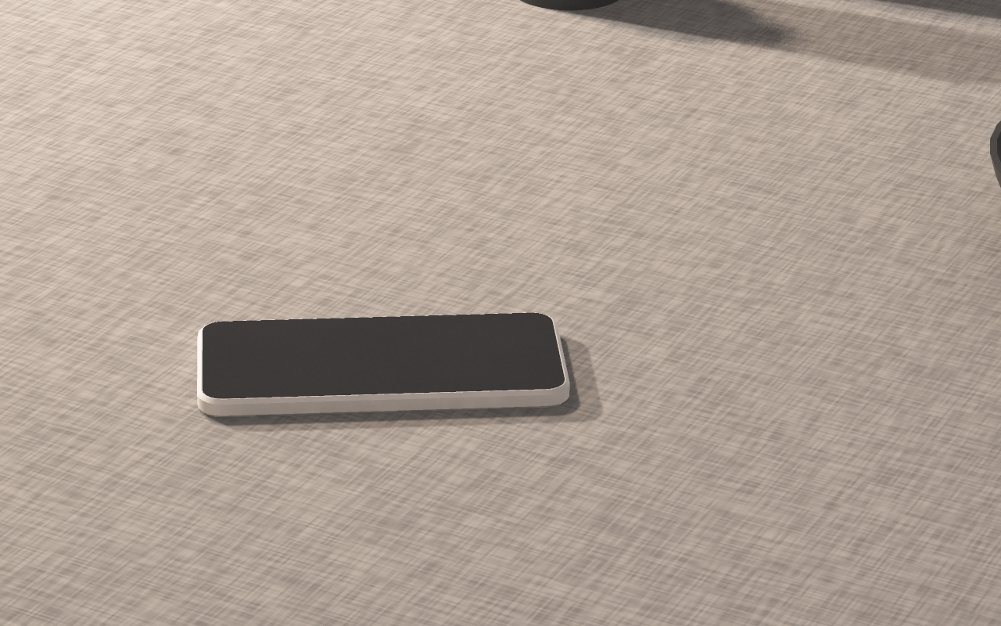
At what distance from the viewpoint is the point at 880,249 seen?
1391mm

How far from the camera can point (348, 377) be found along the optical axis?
1261 mm

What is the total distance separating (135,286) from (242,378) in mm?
112

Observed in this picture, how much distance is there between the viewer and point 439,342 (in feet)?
4.229

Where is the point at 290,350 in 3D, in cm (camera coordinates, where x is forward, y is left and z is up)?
(128.2, 8.4, -1.5)

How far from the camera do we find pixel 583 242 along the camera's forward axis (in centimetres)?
139.4

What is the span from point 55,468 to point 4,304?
0.145 metres

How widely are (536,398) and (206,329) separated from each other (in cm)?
14.3

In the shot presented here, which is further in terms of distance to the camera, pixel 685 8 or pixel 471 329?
pixel 685 8

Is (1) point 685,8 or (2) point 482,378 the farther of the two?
(1) point 685,8

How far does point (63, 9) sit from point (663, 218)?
38.8 cm

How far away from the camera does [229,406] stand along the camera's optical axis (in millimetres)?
1244

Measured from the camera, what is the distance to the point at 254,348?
50.50 inches

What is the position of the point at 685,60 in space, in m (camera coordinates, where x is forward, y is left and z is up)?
(1.584, -0.092, 0.125)

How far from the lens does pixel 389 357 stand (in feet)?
4.189

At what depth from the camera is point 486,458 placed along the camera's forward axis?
1.220 meters

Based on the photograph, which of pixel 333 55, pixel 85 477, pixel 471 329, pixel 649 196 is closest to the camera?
pixel 85 477
